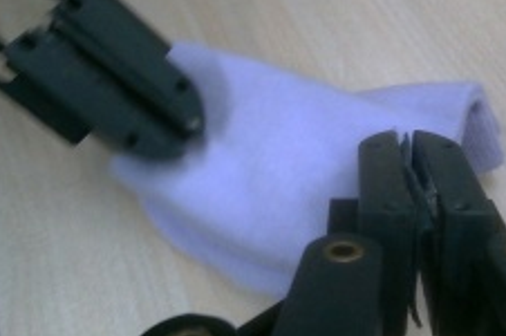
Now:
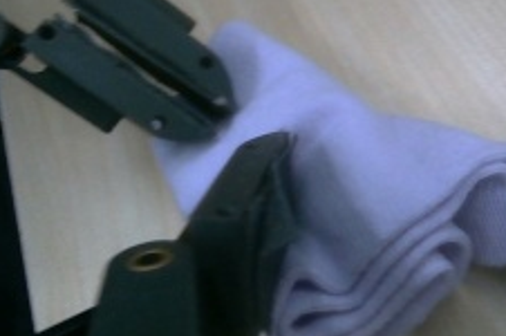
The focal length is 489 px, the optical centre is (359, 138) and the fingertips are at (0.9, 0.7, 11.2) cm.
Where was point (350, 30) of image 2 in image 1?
[334, 44]
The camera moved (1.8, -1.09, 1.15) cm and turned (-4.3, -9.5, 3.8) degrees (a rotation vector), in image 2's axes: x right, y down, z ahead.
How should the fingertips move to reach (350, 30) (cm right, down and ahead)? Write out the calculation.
In image 1: (334, 44)
Lens distortion: small
With the camera's turn undone = (334, 44) rotated by (4.3, 9.5, -3.8) degrees = (408, 4)
Disparity in x = 408 − 350 = 58 px
Pixels from centre = 408 − 359 = 49 px
Depth = (focal length × move right − pixels from centre × move ahead) ÷ disparity = (489 × 1.8 − 49 × 1.15) ÷ 58 = (880.2 − 56.35) ÷ 58 = 823.85 ÷ 58 = 14.2 cm
Right of the camera = (x − centre x) × depth ÷ focal length = (350 − 359) × 14.2 ÷ 489 = -0.3 cm
Down from the camera = (y − centre y) × depth ÷ focal length = (30 − 138) × 14.2 ÷ 489 = -3.1 cm
From the fingertips = (right, down, depth) − fingertips = (-0.3, -3.1, 14.2) − (0.9, 0.7, 11.2) = (-1.2, -3.8, 3.0) cm
Between the fingers? no
